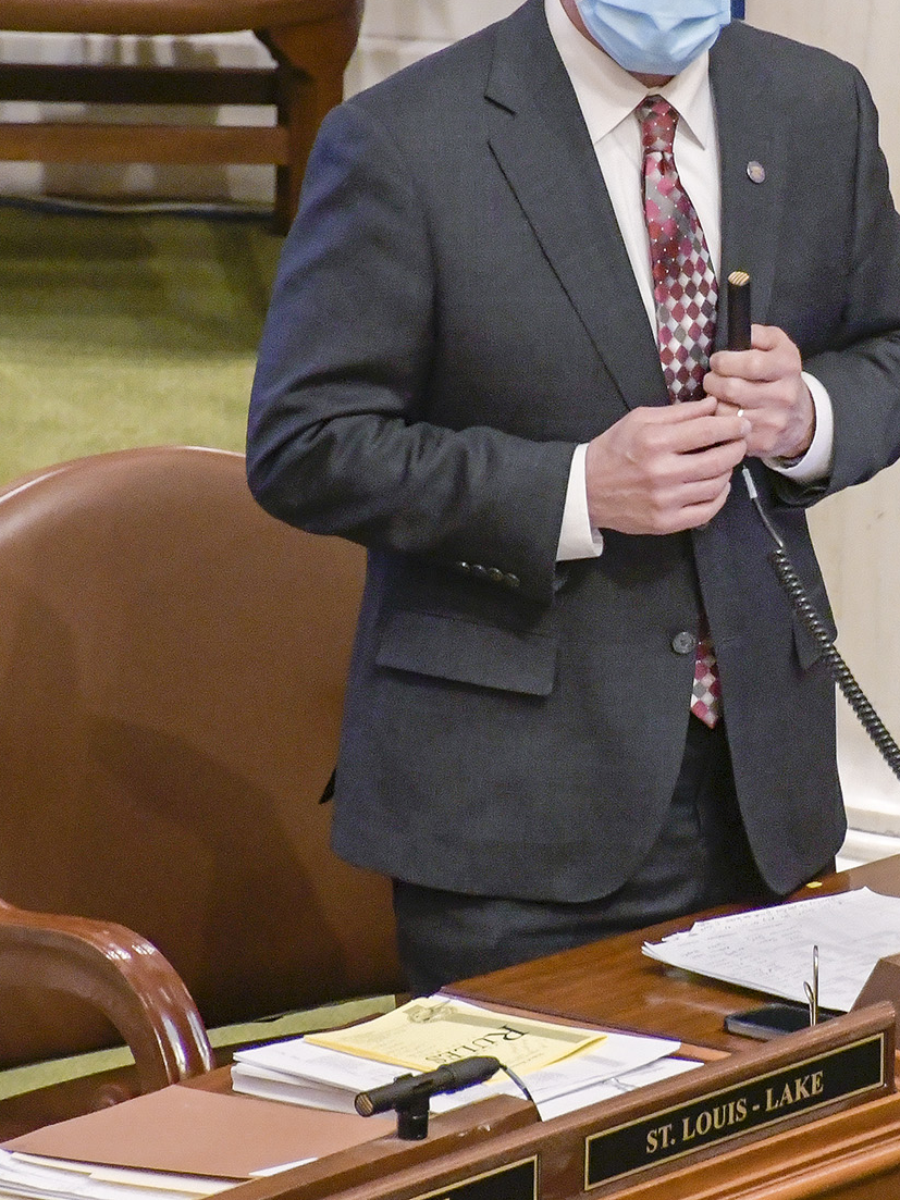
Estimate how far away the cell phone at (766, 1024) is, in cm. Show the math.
Edges: (726, 1031), (809, 1011)
Physical size across the view ~ 7.2 cm
Size in the image = sqrt((809 - 726)**2 + (1031 - 1011)**2) = 85 px
Focal length ~ 22370 px
Depth = focal length * physical size / size in the image = 22370 * 7.2 / 85 = 1894.9 cm
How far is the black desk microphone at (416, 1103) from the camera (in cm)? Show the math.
Edges: (363, 1115), (501, 1062)
Physical size across the view ~ 12.3 cm
Size in the image = sqrt((501 - 363)**2 + (1115 - 1062)**2) = 148 px
Depth = focal length * physical size / size in the image = 22370 * 12.3 / 148 = 1859.1 cm
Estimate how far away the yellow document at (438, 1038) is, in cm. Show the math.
Edges: (308, 1036), (596, 1042)
Physical size across the view ~ 24.3 cm
Size in the image = sqrt((596 - 308)**2 + (1042 - 1036)**2) = 288 px
Depth = focal length * physical size / size in the image = 22370 * 24.3 / 288 = 1887.5 cm
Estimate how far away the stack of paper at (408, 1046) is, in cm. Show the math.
Edges: (243, 1051), (688, 1069)
Physical size across the view ~ 37.6 cm
Size in the image = sqrt((688 - 243)**2 + (1069 - 1051)**2) = 445 px
Depth = focal length * physical size / size in the image = 22370 * 37.6 / 445 = 1890.1 cm
